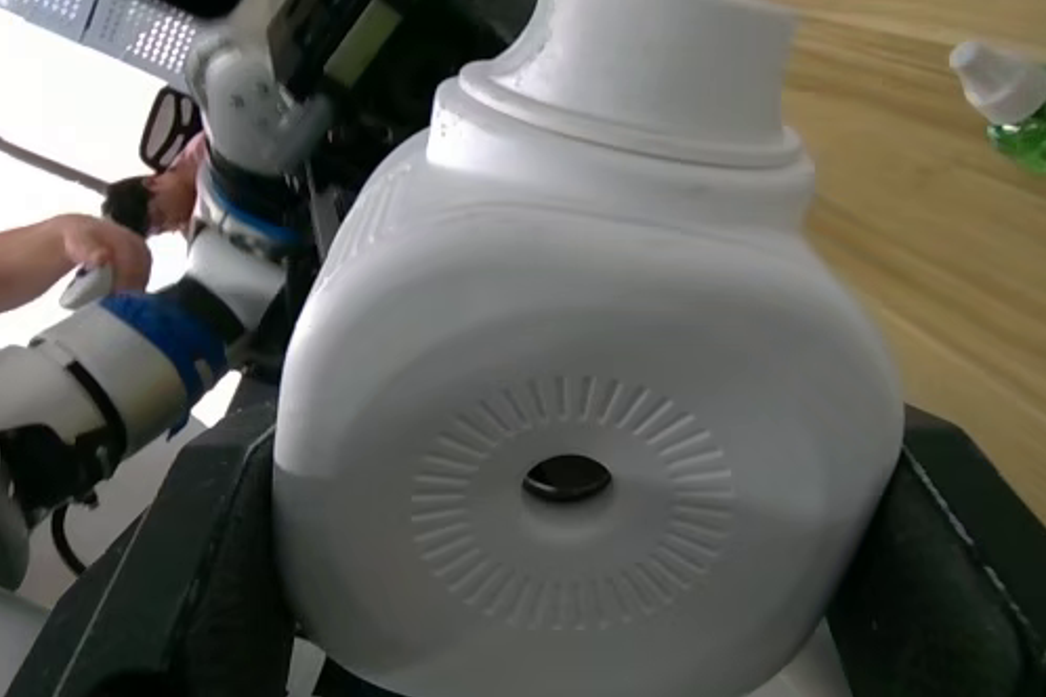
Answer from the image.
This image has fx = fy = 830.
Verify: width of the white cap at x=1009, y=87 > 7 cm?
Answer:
no
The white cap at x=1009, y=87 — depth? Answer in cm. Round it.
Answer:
33 cm
